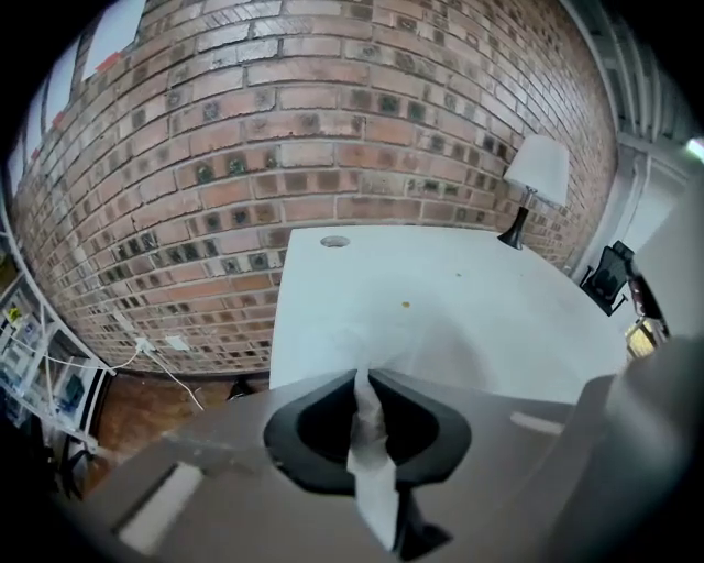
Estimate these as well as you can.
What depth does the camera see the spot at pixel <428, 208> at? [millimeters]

426 mm

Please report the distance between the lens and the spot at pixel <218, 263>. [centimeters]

36.9 cm

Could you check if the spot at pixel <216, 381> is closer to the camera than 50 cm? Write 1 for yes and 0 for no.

0

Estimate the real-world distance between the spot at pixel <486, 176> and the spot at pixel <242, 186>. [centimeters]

67.8 cm

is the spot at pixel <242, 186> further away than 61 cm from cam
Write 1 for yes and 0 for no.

0

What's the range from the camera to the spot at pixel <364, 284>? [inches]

9.0 in

